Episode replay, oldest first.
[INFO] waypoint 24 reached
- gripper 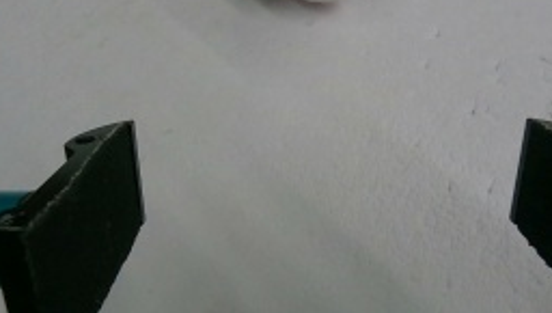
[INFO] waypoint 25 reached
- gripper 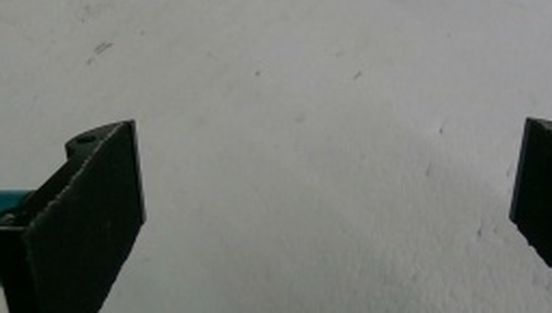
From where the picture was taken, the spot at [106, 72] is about 221 mm away.
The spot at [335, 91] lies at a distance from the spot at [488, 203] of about 74 mm.
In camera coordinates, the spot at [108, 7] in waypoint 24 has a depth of 218 mm.
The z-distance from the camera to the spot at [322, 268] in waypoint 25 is 161 mm.
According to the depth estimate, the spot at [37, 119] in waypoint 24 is 185 mm from the camera.
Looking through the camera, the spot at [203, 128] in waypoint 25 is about 196 mm away.
